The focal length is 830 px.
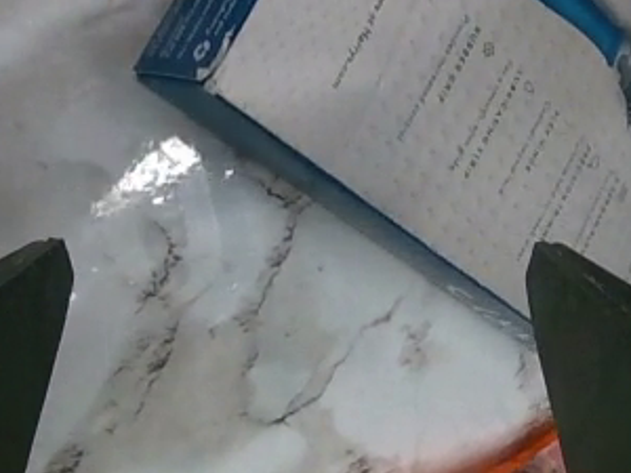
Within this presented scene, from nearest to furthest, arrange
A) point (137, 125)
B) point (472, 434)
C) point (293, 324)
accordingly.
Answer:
point (137, 125)
point (293, 324)
point (472, 434)

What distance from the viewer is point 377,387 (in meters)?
0.25

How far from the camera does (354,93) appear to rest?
178 mm

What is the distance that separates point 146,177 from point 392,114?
59 mm

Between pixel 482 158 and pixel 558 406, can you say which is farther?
pixel 482 158

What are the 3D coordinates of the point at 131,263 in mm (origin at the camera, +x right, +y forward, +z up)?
(-43, 195, -6)

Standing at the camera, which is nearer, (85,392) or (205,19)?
(205,19)

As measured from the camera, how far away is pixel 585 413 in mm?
121

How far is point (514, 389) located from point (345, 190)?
5.67 inches

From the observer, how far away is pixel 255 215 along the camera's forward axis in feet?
0.70

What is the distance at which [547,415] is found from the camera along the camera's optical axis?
313 mm

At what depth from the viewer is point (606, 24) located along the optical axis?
0.745 ft

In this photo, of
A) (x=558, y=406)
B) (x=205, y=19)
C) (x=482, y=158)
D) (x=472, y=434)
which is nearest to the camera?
(x=558, y=406)

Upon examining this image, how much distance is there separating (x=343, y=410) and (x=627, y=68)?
0.432 feet

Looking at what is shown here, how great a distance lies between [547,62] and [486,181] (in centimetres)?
3.7

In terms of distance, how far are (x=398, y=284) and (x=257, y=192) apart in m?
0.06

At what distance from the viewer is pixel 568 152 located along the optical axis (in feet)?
0.75

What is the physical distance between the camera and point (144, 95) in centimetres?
18.7

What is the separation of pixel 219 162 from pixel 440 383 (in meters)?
0.11

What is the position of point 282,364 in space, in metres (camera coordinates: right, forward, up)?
(-0.009, 0.230, -0.035)

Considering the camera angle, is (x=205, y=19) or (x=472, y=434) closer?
(x=205, y=19)

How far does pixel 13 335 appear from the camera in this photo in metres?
0.13

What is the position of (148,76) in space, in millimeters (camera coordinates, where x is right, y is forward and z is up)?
(-36, 177, 35)
